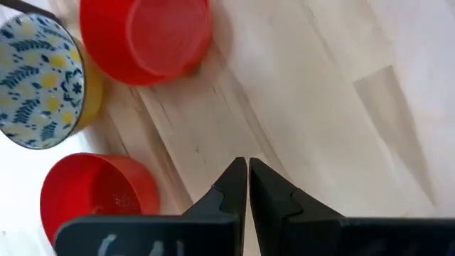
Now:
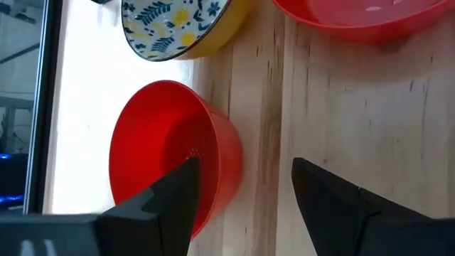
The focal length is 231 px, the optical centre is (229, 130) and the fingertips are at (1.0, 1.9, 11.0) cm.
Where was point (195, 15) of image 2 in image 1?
[64, 97]
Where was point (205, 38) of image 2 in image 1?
[83, 111]
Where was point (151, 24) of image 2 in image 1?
[29, 120]
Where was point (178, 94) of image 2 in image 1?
[82, 160]
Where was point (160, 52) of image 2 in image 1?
[51, 138]
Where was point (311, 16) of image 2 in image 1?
[146, 71]
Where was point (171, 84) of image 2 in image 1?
[74, 156]
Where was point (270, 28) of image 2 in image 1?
[124, 85]
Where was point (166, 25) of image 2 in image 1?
[43, 115]
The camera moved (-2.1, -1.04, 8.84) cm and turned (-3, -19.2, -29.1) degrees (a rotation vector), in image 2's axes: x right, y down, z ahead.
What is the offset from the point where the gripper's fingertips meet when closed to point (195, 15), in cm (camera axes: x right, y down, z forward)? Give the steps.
In image 1: (64, 97)
Lens distortion: small
With the camera's turn undone = (64, 97) rotated by (3, 19.2, 29.1) degrees = (190, 41)
Parallax in y = 41 − 15 = 26 px
Pixels from centre = 41 − 130 = -89 px
Depth = (focal length × move down − pixels from centre × move ahead) ÷ parallax = (231 × (-1.04) − (-89) × 8.84) ÷ 26 = (-240.24 − (-786.76)) ÷ 26 = 546.52 ÷ 26 = 21.0 cm
Right of the camera = (x − centre x) × depth ÷ focal length = (195 − 229) × 21.0 ÷ 231 = -3.1 cm
Down from the camera = (y − centre y) × depth ÷ focal length = (15 − 130) × 21.0 ÷ 231 = -10.5 cm
From the fingertips = (right, down, depth) − fingertips = (-3.1, -10.5, 21.0) − (1.0, 1.9, 11.0) = (-4.1, -12.4, 10.0) cm
Between the fingers? no
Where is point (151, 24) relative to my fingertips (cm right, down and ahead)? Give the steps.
In image 1: (29, 120)
Lens distortion: small
With the camera's turn undone = (29, 120) rotated by (3, 19.2, 29.1) degrees = (159, 48)
Parallax in y = 48 − 24 = 24 px
Pixels from centre = 48 − 130 = -82 px
Depth = (focal length × move down − pixels from centre × move ahead) ÷ parallax = (231 × (-1.04) − (-82) × 8.84) ÷ 24 = (-240.24 − (-724.88)) ÷ 24 = 484.64 ÷ 24 = 20.2 cm
Right of the camera = (x − centre x) × depth ÷ focal length = (151 − 229) × 20.2 ÷ 231 = -6.8 cm
Down from the camera = (y − centre y) × depth ÷ focal length = (24 − 130) × 20.2 ÷ 231 = -9.3 cm
From the fingertips = (right, down, depth) − fingertips = (-6.8, -9.3, 20.2) − (1.0, 1.9, 11.0) = (-7.8, -11.2, 9.2) cm
Between the fingers? no
